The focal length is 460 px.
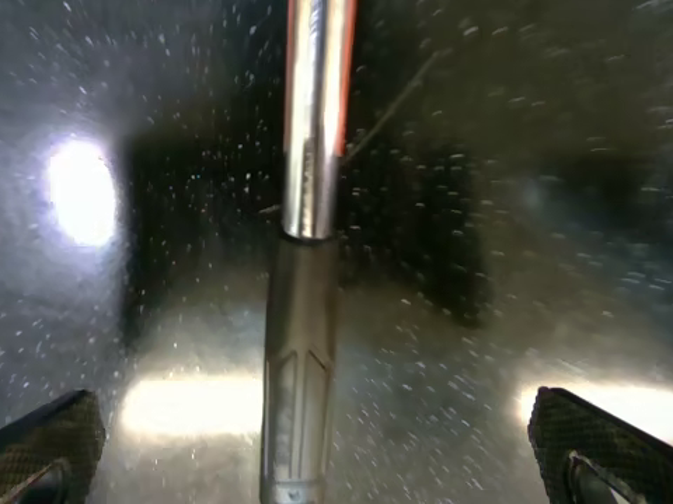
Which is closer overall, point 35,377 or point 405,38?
point 405,38

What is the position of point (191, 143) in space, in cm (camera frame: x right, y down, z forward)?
(-2.8, -2.1, 8.6)

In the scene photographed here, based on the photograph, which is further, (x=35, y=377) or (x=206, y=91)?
(x=35, y=377)

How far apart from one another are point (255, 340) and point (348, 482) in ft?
0.177

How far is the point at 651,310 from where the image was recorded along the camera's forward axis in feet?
0.364

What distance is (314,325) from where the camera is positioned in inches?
4.05

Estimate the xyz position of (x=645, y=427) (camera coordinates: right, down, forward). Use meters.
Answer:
(0.084, 0.048, 0.127)

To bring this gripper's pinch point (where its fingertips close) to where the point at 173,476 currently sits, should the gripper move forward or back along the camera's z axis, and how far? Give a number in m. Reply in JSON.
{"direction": "forward", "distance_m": 0.022}

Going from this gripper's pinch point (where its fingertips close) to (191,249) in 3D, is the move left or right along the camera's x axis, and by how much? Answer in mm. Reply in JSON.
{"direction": "left", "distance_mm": 26}

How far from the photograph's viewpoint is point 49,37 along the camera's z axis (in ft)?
0.252

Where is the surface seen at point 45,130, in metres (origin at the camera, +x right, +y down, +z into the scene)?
(-0.054, -0.023, 0.083)

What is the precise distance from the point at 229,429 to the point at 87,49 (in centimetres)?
9.0

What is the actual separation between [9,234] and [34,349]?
28 mm

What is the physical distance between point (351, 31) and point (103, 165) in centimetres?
5.3

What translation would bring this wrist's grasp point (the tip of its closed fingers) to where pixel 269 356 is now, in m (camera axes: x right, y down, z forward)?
(-0.012, -0.007, 0.007)

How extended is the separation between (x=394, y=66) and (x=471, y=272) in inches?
1.84

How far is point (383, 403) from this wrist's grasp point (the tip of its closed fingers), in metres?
0.025

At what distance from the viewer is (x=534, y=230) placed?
10.0cm

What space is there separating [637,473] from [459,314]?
4.5cm

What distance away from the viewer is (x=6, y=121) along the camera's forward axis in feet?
0.268

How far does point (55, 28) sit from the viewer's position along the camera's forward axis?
7.6 centimetres

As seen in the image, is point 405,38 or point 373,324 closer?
point 405,38

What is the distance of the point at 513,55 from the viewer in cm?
8.5

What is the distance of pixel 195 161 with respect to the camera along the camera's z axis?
8.8 cm

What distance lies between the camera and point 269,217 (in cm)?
9.4
